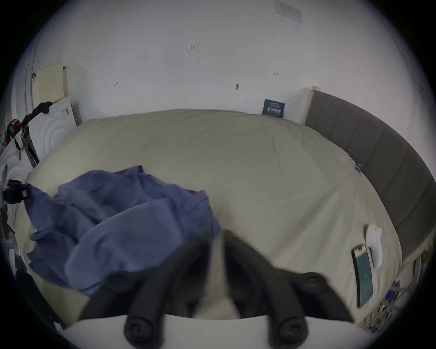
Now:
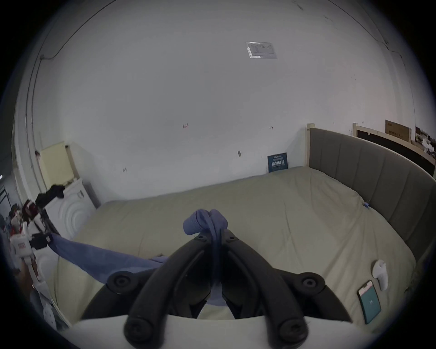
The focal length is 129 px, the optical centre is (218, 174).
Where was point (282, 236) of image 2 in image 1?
[264, 152]
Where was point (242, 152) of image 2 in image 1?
[241, 86]
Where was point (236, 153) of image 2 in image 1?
[234, 86]
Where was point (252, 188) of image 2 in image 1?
[241, 117]
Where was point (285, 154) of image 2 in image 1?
[283, 104]
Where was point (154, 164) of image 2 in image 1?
[147, 80]
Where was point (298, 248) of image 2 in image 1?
[282, 167]
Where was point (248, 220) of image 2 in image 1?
[229, 133]
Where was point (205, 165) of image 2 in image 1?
[199, 89]
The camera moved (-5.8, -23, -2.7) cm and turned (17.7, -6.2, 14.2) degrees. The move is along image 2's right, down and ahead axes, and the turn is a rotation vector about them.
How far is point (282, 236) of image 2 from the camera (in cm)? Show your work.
Same point in image 1: (264, 152)
Lens distortion: too large to triangulate
Depth by eye ≈ 42.3 cm
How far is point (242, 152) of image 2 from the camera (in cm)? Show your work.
Same point in image 1: (241, 86)
Lens distortion: too large to triangulate
Depth by eye ≈ 93.3 cm
